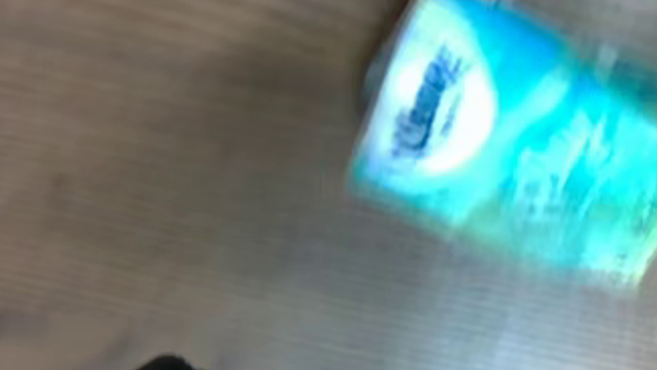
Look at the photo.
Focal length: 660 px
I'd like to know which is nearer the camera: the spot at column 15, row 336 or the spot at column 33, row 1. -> spot at column 33, row 1
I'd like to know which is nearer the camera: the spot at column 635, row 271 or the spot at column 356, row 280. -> spot at column 635, row 271
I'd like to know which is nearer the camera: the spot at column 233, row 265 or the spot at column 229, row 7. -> spot at column 229, row 7
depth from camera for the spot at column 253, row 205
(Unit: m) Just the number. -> 0.191
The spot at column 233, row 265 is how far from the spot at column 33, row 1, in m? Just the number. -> 0.088
